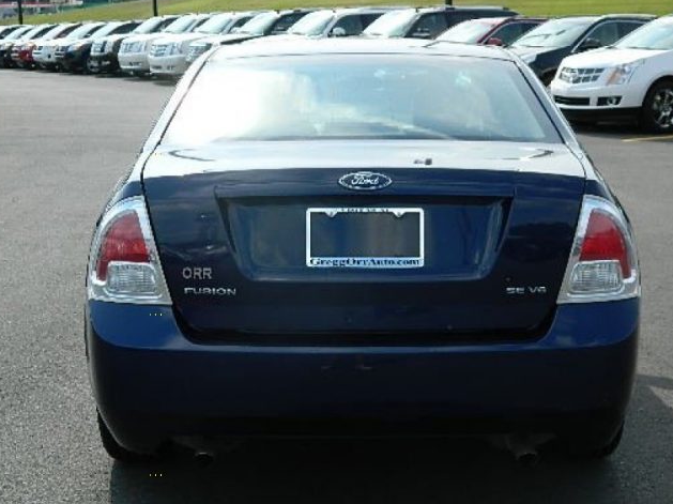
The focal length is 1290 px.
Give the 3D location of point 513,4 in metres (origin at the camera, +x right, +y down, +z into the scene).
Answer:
(8.47, -11.85, 61.72)

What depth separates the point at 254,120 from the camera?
14.7 ft

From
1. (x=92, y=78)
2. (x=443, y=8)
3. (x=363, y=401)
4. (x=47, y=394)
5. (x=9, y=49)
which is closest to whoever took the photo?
(x=363, y=401)

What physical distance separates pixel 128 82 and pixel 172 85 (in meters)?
1.73

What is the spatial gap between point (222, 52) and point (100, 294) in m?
1.63

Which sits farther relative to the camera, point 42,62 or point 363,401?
point 42,62

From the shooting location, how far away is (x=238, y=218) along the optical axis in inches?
149

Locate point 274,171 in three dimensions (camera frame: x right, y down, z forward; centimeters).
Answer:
(-18, -24, 382)

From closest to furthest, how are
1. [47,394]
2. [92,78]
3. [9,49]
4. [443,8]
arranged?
[47,394] < [443,8] < [92,78] < [9,49]

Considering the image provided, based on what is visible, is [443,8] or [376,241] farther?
[443,8]

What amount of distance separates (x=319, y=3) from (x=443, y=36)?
54194mm

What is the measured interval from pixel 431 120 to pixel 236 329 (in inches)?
48.4

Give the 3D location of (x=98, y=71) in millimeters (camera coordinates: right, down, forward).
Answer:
(-7133, -5431, 38913)

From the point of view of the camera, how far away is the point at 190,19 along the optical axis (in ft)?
119

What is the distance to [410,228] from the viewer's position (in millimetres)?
3739

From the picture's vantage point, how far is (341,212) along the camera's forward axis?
374 centimetres

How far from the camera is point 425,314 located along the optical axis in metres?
3.71

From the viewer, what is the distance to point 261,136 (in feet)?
14.2

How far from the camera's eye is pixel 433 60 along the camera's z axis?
16.4ft

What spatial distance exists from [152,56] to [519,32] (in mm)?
11553

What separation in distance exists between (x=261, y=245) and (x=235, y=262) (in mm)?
90

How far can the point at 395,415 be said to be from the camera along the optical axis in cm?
368

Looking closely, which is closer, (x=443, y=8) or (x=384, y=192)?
(x=384, y=192)
